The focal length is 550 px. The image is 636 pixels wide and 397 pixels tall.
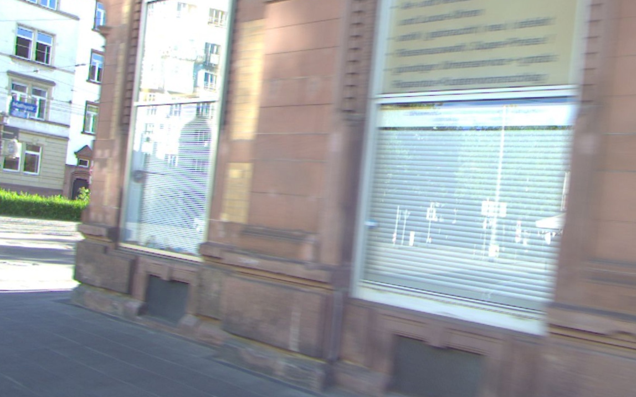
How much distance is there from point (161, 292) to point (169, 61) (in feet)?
8.78

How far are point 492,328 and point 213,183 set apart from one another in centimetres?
352

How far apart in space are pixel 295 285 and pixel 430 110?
5.99 feet

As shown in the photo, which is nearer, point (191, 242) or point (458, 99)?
point (458, 99)

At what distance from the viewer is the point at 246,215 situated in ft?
18.2

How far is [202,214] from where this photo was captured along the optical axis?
6.81m

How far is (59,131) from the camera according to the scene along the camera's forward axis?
4443 centimetres

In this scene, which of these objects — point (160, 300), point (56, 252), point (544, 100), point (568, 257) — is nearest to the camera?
point (568, 257)

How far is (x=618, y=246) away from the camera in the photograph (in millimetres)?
3118

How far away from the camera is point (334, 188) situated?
15.1 ft

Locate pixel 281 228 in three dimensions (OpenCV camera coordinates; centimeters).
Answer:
(-32, 26, 498)

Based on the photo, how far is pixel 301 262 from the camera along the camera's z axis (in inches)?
186

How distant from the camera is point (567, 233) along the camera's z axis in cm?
330

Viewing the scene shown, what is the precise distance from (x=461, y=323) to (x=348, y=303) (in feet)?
3.45

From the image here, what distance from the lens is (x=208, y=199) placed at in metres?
6.49

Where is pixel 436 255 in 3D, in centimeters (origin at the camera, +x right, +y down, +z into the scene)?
(95, 44, 428)

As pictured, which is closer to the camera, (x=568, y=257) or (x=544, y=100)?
(x=568, y=257)

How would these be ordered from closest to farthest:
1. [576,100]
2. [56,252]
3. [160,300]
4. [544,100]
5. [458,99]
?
[576,100] < [544,100] < [458,99] < [160,300] < [56,252]

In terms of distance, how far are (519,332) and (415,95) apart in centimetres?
199

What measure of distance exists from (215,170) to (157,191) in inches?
60.1

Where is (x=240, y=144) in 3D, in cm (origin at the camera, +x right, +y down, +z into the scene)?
(-78, -53, 593)

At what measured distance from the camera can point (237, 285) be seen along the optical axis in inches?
203

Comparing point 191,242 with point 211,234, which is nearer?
point 211,234
